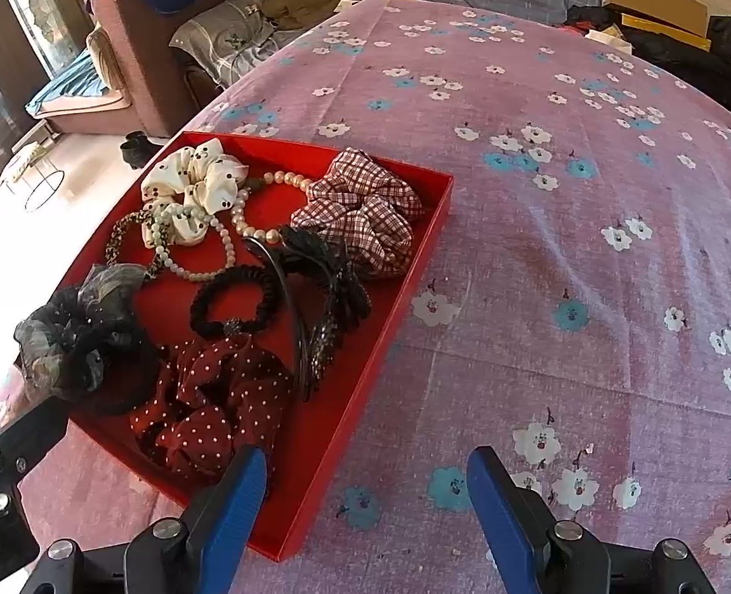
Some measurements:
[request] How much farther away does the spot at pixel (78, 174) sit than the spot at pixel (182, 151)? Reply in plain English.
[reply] It's 145.3 cm deeper.
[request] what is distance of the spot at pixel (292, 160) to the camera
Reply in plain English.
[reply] Depth: 28.0 cm.
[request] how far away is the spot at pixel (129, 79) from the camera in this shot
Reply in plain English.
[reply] The spot at pixel (129, 79) sits about 134.1 cm away.
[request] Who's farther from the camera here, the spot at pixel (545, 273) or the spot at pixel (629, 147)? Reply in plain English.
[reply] It would be the spot at pixel (629, 147).
